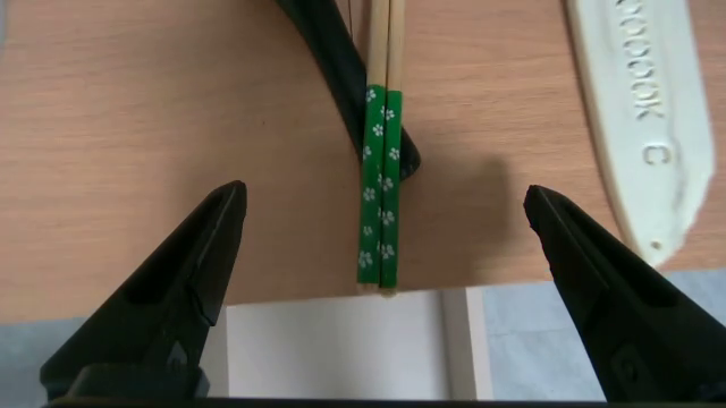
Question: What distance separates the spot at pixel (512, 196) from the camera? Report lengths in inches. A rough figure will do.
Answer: 7 in

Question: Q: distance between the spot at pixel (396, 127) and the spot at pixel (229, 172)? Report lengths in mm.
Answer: 80 mm

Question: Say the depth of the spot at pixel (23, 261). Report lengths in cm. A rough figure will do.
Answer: 17 cm

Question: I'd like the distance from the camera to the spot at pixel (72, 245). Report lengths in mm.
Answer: 170 mm

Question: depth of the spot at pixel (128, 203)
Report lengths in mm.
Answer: 173 mm

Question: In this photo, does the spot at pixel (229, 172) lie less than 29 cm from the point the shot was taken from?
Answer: yes

